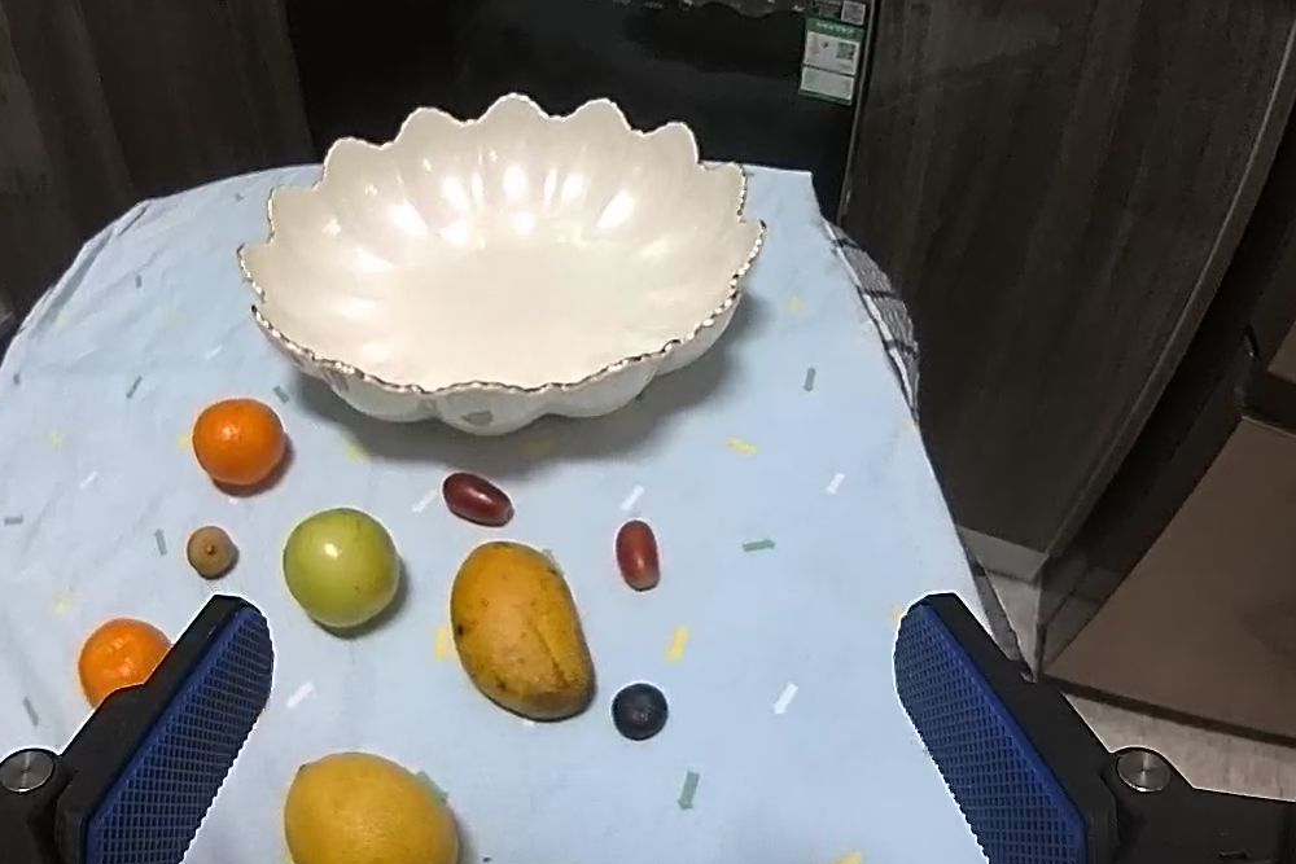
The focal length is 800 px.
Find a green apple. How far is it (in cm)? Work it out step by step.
Position in the image: (336, 558)
Opposite edges: (309, 517), (375, 617)
Apparent span = sqrt((375 - 309)**2 + (617 - 517)**2) = 120 px
True span ~ 4.8 cm
Depth = focal length * true span / apparent span = 800 * 4.8 / 120 = 32.0 cm
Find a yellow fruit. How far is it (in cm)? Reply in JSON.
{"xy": [372, 840], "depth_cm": 20.9}
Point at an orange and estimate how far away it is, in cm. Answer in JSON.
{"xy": [243, 442], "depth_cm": 35.7}
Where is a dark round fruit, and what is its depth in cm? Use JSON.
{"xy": [638, 705], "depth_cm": 28.1}
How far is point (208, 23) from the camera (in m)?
0.71
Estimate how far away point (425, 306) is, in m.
0.47
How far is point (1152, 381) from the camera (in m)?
0.58
